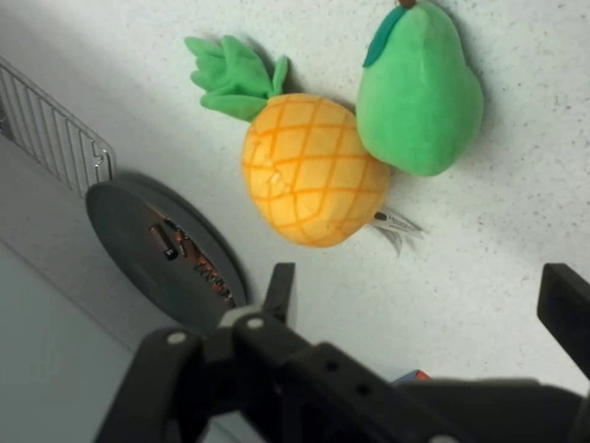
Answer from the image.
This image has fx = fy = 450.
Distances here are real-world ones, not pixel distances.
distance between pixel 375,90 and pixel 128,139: 34.3 cm
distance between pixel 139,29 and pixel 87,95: 14.4 cm
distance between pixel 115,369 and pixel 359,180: 52.0 cm
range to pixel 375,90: 22.0 cm
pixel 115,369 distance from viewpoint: 63.5 cm
